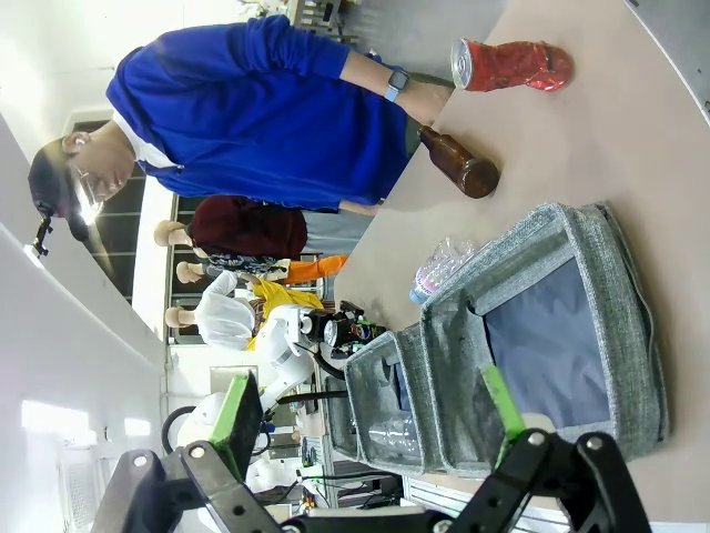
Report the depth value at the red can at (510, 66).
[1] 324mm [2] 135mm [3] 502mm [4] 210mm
1

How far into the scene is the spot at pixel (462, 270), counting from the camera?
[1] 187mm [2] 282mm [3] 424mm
3

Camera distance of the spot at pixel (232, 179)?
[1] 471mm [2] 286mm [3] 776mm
3

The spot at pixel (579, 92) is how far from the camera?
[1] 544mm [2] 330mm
2

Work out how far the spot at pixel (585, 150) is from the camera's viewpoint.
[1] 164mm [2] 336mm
2

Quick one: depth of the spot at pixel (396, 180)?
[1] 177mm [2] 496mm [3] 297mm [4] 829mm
4

